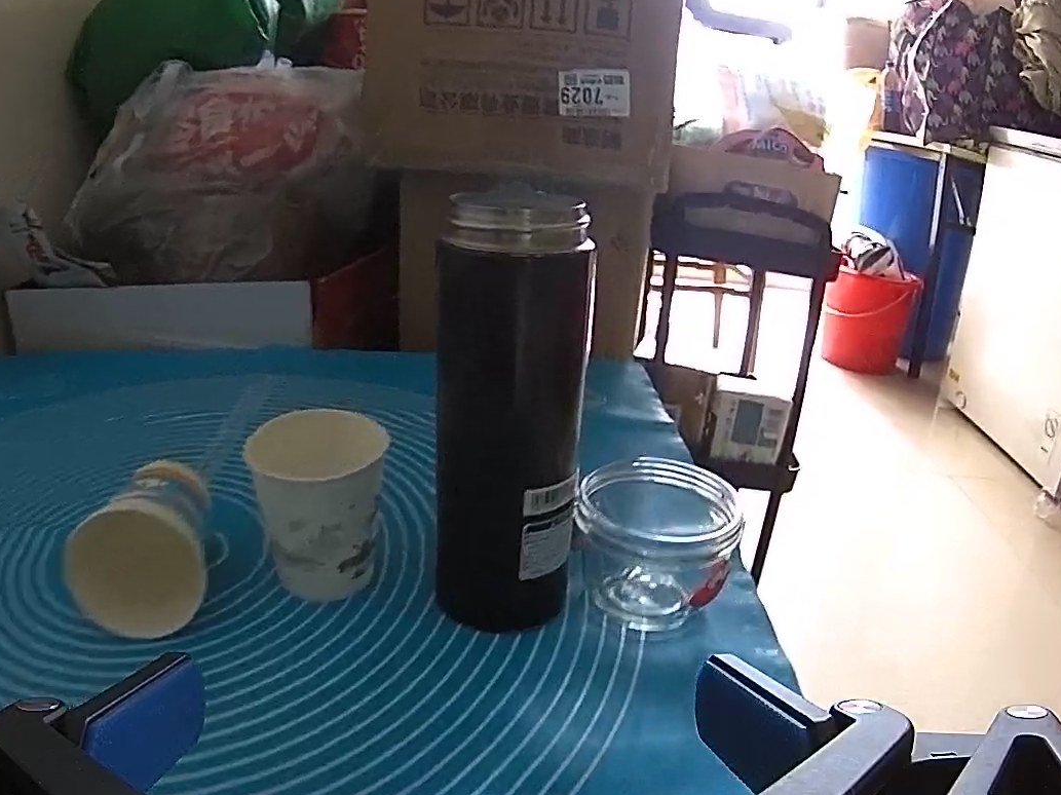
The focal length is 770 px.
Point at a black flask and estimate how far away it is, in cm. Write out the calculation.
Pixel: (513, 410)
Edges: (435, 410), (581, 412)
Size in pixels = √((581 − 435)² + (412 − 410)²) = 146 px
Physical size ≈ 6.2 cm
Distance from the camera = focal length × physical size / size in pixels = 770 × 6.2 / 146 = 32.7 cm
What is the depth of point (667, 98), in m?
0.554
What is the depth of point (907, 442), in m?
1.720
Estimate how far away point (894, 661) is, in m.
1.030
